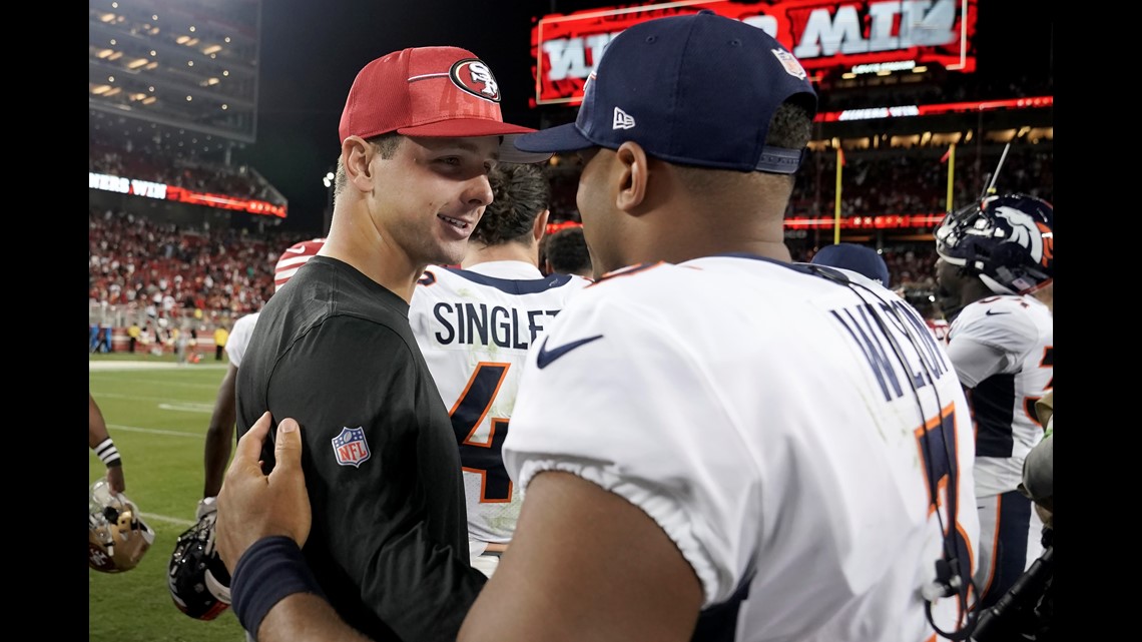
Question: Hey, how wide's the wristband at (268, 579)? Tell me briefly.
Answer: Something like 0.3 feet.

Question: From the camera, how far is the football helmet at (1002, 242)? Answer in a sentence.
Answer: Its depth is about 8.8 feet.

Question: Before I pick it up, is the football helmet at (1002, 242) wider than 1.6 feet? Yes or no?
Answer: No

